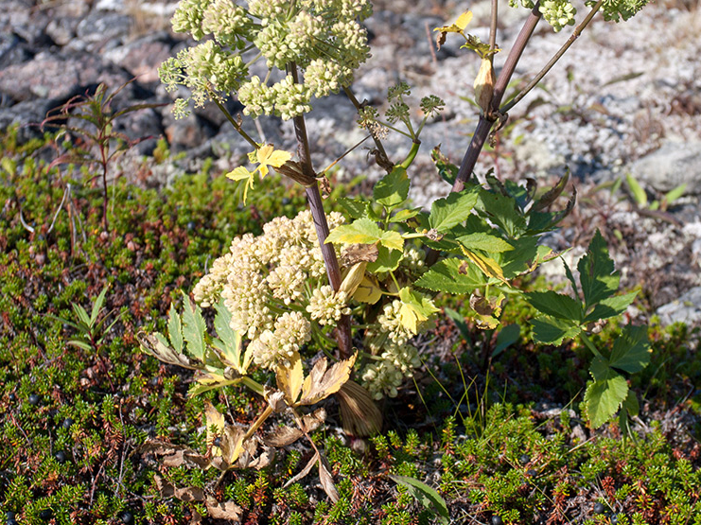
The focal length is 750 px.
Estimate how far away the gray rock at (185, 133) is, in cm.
519.5
